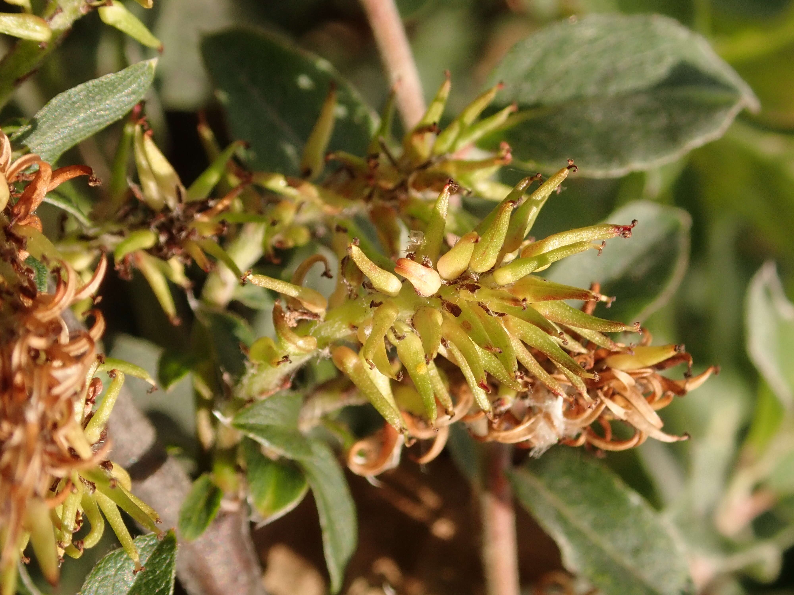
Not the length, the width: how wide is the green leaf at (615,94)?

Around 0.4 inches across.

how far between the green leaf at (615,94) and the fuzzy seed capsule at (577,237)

Around 1.0 inches, point to point.

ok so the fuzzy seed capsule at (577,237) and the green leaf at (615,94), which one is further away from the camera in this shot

The green leaf is more distant.

